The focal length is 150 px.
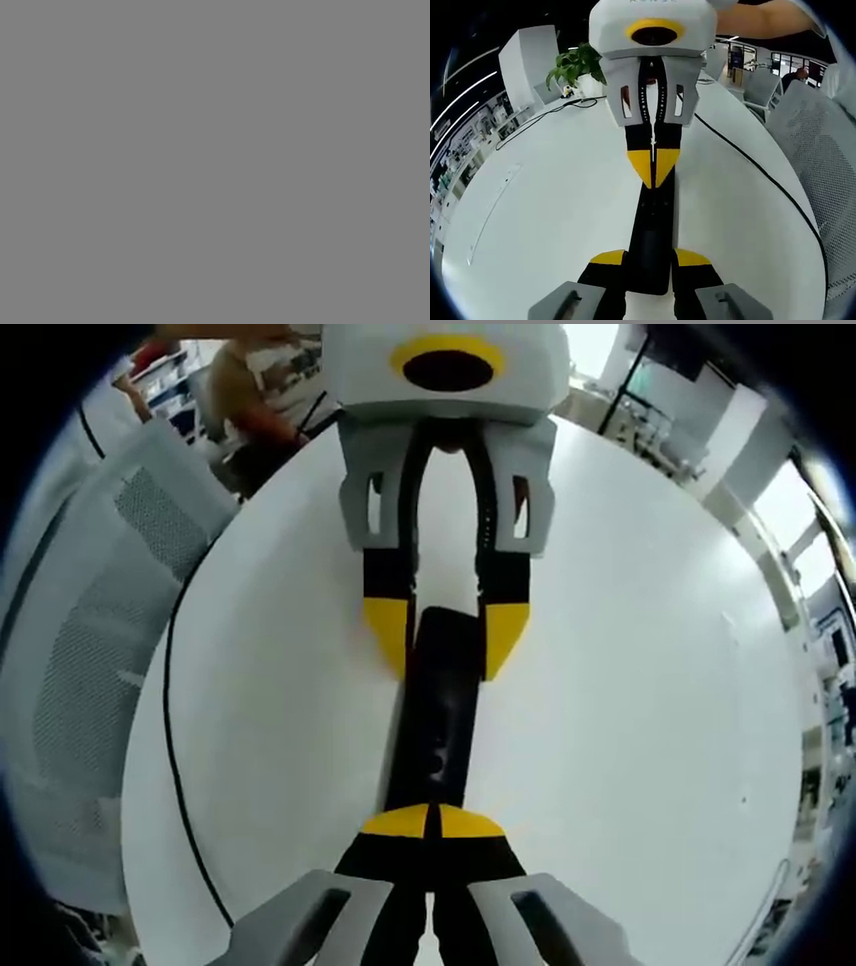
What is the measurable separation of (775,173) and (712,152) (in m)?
0.115

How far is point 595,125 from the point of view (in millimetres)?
371

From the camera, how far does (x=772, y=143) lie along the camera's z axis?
8.72 inches

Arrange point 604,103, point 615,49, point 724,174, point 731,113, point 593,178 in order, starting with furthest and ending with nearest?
point 604,103 → point 731,113 → point 593,178 → point 724,174 → point 615,49

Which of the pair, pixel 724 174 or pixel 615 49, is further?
pixel 724 174

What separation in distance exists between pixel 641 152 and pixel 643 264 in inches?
4.04

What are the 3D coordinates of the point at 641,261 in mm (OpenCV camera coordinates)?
(-2, 88, 111)

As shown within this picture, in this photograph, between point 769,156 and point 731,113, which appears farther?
point 731,113

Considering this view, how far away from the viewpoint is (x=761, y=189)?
15.1cm

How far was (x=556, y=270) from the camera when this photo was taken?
11.0 cm

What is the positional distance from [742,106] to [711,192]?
0.377 metres

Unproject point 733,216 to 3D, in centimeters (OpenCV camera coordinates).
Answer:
(10.0, 6.0, 13.5)

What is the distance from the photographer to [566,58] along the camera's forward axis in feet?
1.729

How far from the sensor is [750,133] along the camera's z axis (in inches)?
10.10

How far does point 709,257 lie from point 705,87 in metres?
0.654

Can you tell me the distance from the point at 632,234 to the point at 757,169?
19.9 centimetres

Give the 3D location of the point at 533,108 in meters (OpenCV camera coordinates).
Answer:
(-2.140, -1.067, 2.214)

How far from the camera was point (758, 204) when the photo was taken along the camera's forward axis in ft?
0.447

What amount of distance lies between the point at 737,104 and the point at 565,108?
72.0 centimetres

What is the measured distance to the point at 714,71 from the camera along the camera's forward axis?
3.147 ft

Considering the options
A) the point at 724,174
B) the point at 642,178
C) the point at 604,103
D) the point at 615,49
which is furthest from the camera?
the point at 604,103

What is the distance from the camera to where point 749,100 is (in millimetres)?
1222

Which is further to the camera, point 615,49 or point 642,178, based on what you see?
point 642,178
